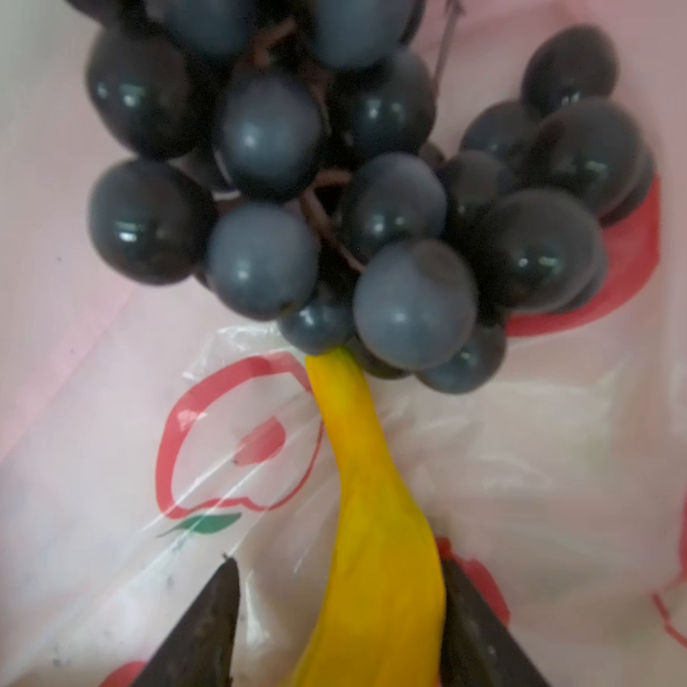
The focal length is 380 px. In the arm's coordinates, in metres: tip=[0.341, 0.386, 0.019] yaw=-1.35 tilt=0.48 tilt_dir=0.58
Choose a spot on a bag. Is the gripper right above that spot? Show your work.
Bag: pixel (653, 490)
Spot straight below the gripper: (338, 578)
Offset right in the picture ≈ 0.073 m
Offset up in the picture ≈ 0.024 m
Picture right, in the arm's axes = (cos(yaw), sin(yaw)) = (cos(-1.35), sin(-1.35)) = (0.219, -0.976)
Picture up, in the arm's axes = (-sin(yaw), cos(yaw)) = (0.976, 0.219)
Move = offset right × picture right + offset up × picture up = 0.073 × (0.219, -0.976) + 0.024 × (0.976, 0.219) = (0.039, -0.066) m
Goal = tip + move = (0.341, 0.386) + (0.039, -0.066) = (0.380, 0.320) m
Length of the move = √(0.039² + (-0.066)²) = 0.077 m
Lined up (within 0.02 m)? 0.077 ≥ 0.02, so no
